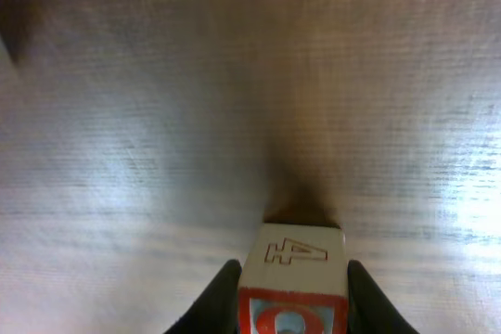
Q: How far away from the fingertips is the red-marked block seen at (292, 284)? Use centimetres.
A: 2.1 centimetres.
